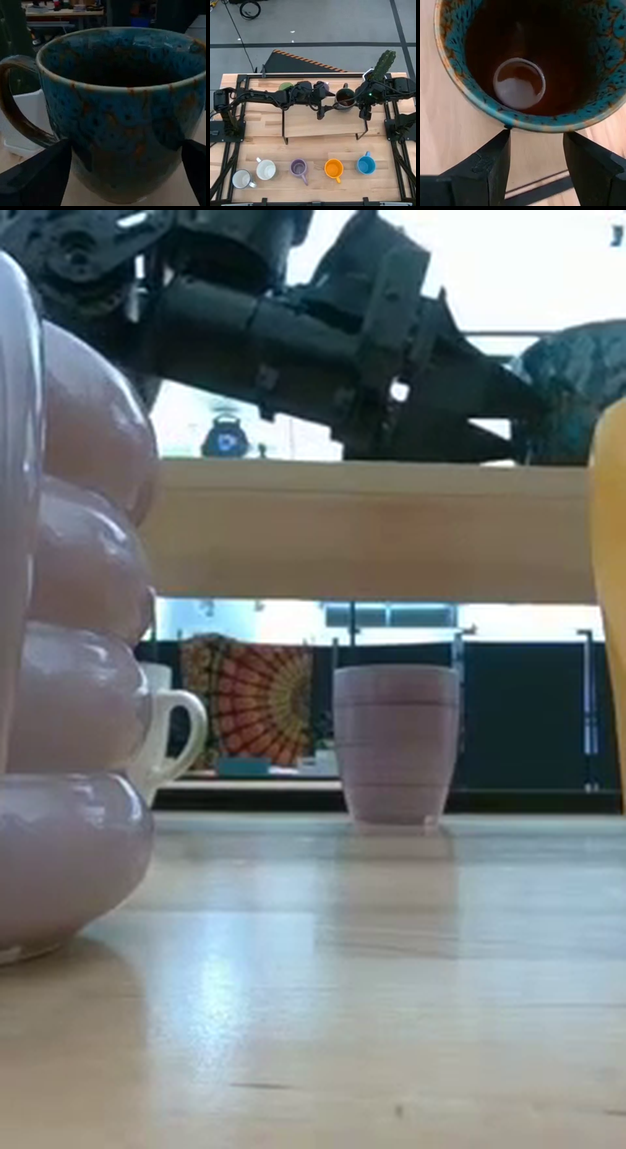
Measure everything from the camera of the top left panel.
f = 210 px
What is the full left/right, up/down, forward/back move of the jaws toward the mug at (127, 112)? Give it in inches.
left by 0 / up by 1 / back by 1
